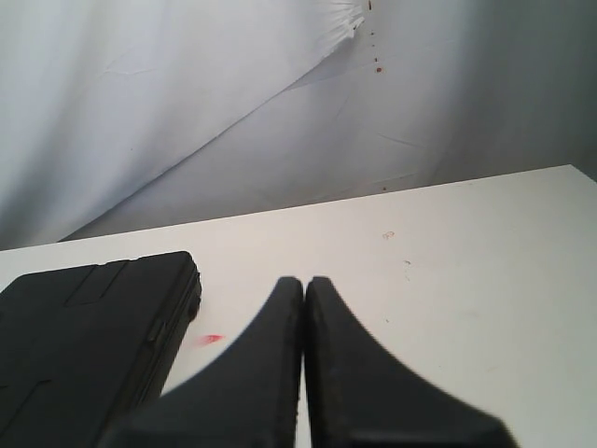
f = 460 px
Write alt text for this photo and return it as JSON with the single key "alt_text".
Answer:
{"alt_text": "A black case-like object at the left of a white tabletop, with a pale grey sheet behind and dark gripper fingers in the foreground."}
Need depth of pixel <545, 157> from the camera.
Answer:
Roughly 90.9 cm.
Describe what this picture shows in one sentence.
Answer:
A dark gripper reaches over a mostly bare white table with a black, case-like object on the left and a wrinkled pale grey sheet hanging behind it.
Determine the distance from pixel <282, 390> to the case at <85, 337>.
Answer:
Roughly 40.3 cm.
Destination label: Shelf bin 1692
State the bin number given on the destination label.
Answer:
Bin 1692
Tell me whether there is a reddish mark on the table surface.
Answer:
Yes, there is a reddish mark on the table.
